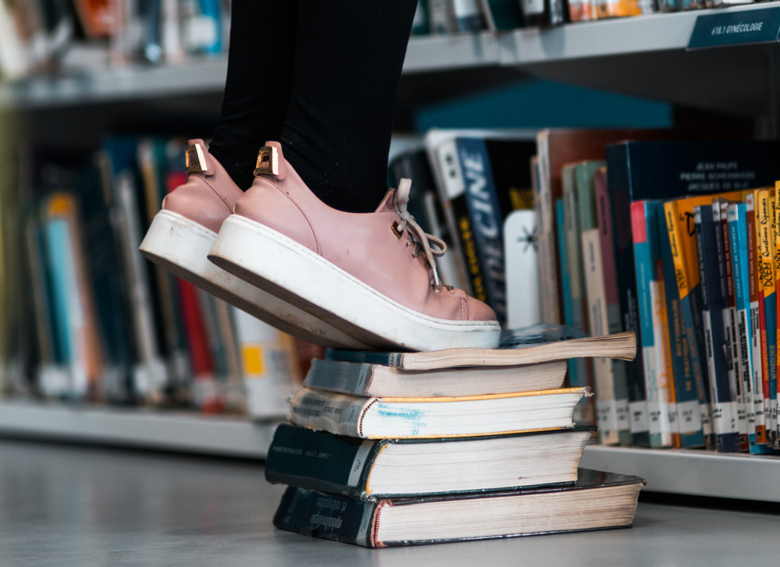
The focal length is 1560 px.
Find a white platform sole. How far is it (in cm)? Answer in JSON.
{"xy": [337, 292], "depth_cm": 130.0}
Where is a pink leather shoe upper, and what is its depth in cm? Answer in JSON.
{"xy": [355, 242], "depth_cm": 132.0}
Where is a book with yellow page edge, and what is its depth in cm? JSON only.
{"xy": [463, 512], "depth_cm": 133.9}
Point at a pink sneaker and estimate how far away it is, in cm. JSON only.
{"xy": [349, 264], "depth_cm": 131.4}
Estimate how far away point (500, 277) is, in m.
1.704
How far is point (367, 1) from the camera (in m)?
1.301
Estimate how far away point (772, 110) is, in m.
1.837
